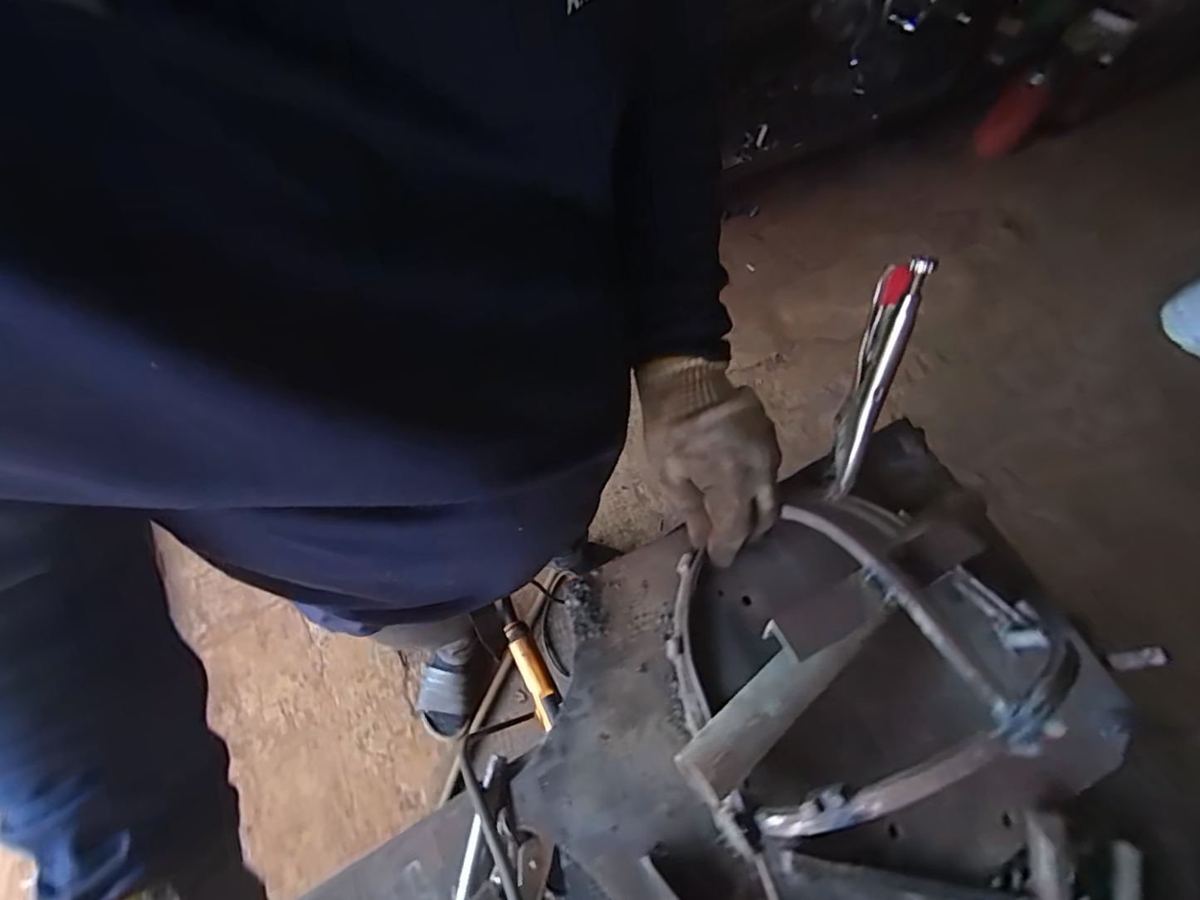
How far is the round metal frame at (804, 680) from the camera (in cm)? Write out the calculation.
Edges: (668, 654), (1076, 654)
Real span ≈ 24.8 cm
Apparent span = 1076 − 668 = 408 px
Focal length ≈ 540 px
Depth = focal length × real span / apparent span = 540 × 24.8 / 408 = 32.8 cm
